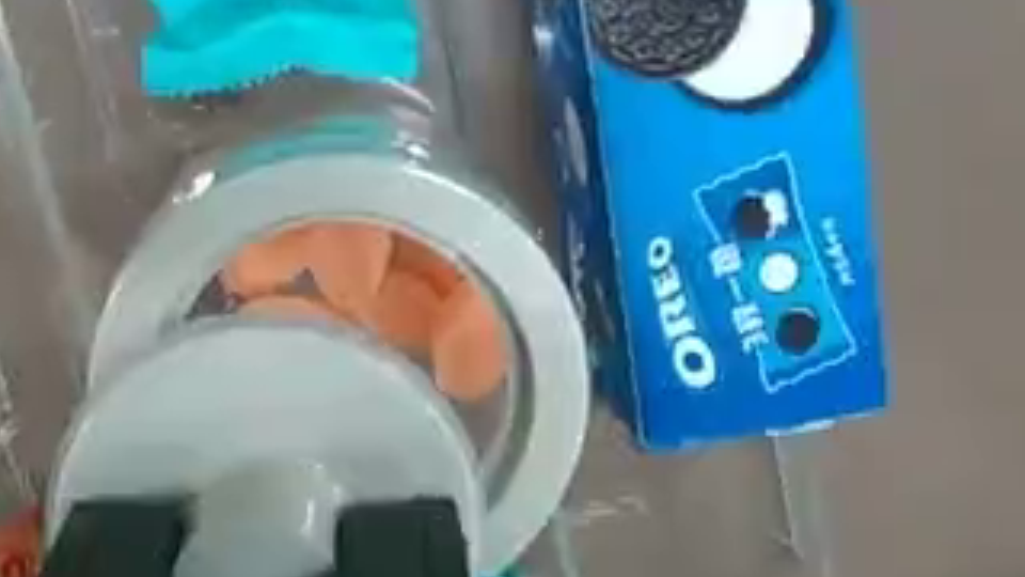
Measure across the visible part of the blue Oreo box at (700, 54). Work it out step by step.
Actual span: about 7.4 cm
Endpoints: (540, 73), (849, 38)
Span in pixels = sqrt((849 - 540)^2 + (73 - 38)^2) = 311 px
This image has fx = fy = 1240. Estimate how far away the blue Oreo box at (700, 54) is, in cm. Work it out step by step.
Distance = focal length * actual span / span in pixels = 1240 * 7.4 / 311 = 29.5 cm
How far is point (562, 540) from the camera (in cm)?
39.0
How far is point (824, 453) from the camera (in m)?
0.390
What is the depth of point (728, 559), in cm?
39.4
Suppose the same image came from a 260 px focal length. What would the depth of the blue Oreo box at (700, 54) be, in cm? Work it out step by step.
Distance = focal length * actual span / span in pixels = 260 * 7.4 / 311 = 6.2 cm
